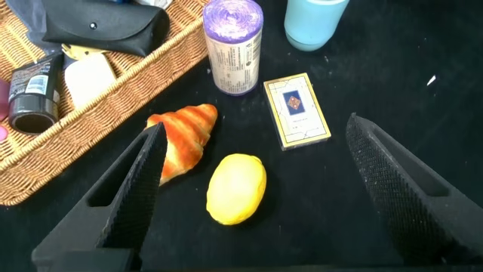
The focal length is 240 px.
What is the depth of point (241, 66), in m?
0.29
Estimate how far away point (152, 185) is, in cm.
10.2
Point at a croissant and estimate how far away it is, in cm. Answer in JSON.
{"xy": [189, 123], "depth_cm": 29.5}
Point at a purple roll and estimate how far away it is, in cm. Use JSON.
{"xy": [232, 16], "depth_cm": 24.9}
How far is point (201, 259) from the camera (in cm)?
27.3
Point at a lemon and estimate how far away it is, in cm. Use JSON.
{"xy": [238, 178], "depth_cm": 25.2}
